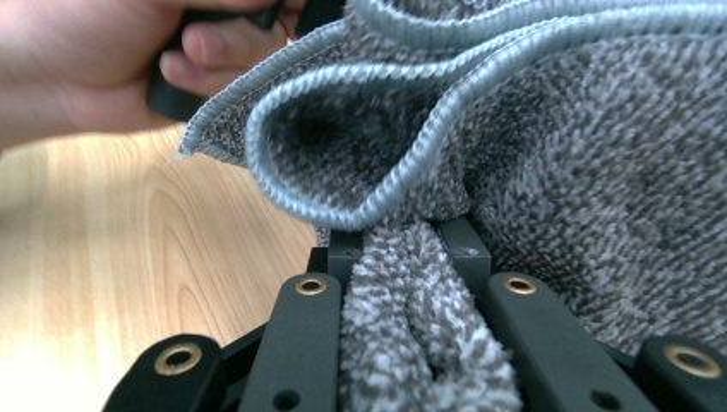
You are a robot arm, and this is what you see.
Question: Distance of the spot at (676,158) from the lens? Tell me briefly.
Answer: 0.076 m.

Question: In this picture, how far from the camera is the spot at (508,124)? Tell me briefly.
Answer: Depth: 0.085 m.

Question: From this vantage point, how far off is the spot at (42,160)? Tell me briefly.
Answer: Depth: 0.286 m.

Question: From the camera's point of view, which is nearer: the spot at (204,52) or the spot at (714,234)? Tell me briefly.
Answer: The spot at (714,234), I think.

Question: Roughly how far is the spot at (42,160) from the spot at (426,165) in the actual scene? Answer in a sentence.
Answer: It's about 0.335 m.

